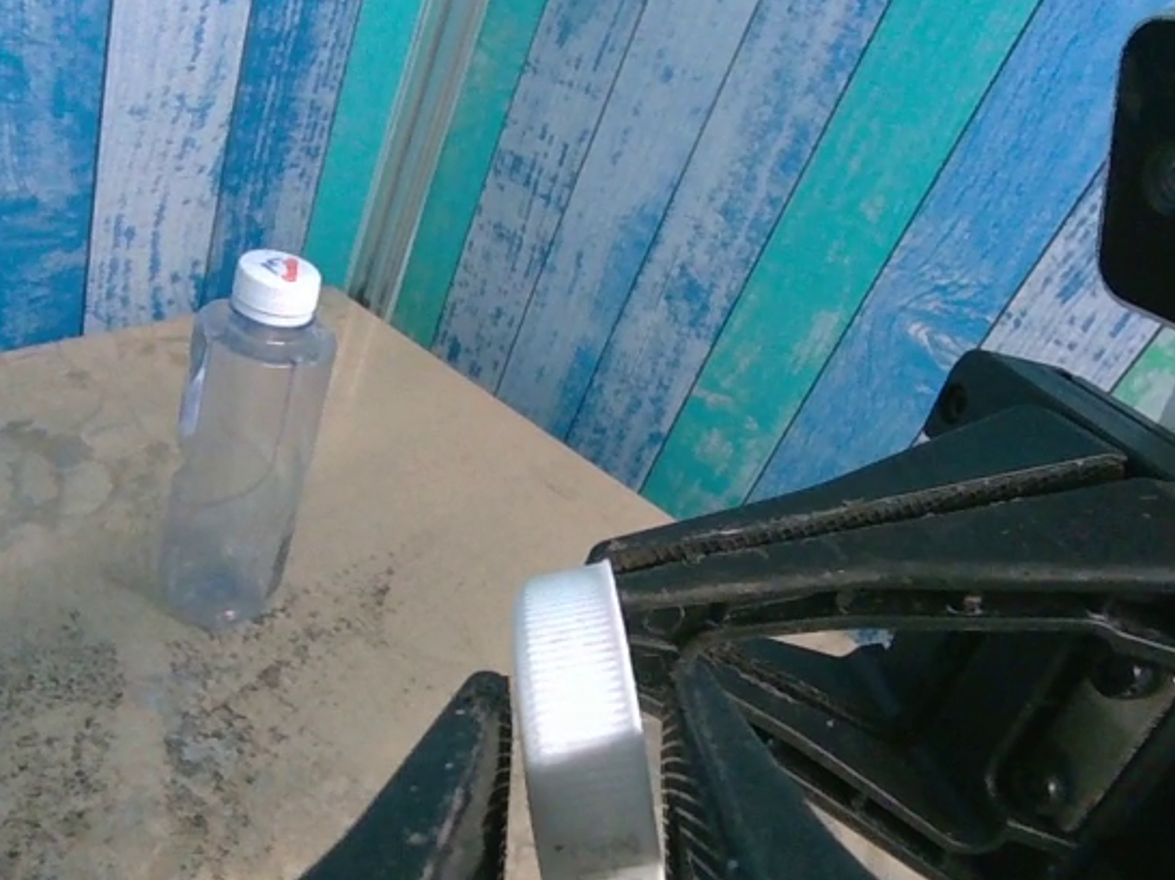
Would shifting the white bottle cap at pixel (588, 779) a little to the right in the picture bring it closer to the short bottle at pixel (259, 349) there? No.
If a vertical line swept across the image from left to right, which would it hit last: the white bottle cap at pixel (588, 779) or the short bottle at pixel (259, 349)? The white bottle cap.
A rangefinder aimed at the short bottle at pixel (259, 349) accidentally measured the white bottle cap at pixel (588, 779) instead. Is the resulting reading for the short bottle at pixel (259, 349) too high or too low? Too low.
Measuring in pixels up from the bottom edge of the photo, is the white bottle cap at pixel (588, 779) at a greater height than the short bottle at pixel (259, 349)? No.
